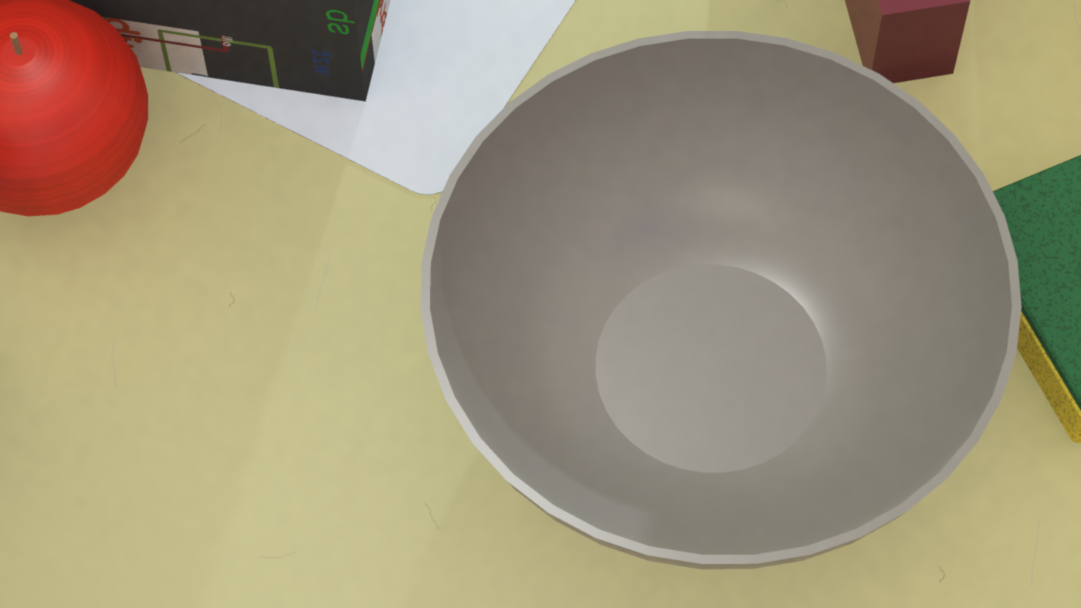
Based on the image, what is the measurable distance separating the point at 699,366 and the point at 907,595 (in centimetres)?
10.4

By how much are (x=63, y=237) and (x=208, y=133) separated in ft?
0.208

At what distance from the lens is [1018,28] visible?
3.350 feet

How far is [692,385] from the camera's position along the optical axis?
37.54 inches

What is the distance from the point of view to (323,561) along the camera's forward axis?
930mm

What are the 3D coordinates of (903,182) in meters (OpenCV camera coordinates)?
(0.121, -0.041, 0.950)

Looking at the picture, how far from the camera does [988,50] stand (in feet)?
3.337

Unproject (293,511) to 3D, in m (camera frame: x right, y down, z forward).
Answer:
(-0.082, 0.068, 0.938)

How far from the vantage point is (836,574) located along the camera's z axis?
36.49 inches

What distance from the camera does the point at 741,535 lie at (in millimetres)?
912

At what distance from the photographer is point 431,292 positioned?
90.3 cm

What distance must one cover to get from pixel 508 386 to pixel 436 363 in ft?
0.163

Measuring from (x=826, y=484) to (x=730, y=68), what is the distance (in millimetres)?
144

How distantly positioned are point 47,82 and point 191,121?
0.268ft

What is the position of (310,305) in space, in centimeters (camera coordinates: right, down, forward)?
(-7.9, 0.0, 97.3)

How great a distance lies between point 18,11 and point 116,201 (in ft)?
0.262

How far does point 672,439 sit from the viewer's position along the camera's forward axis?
94.5 centimetres

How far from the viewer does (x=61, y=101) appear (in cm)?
93.5
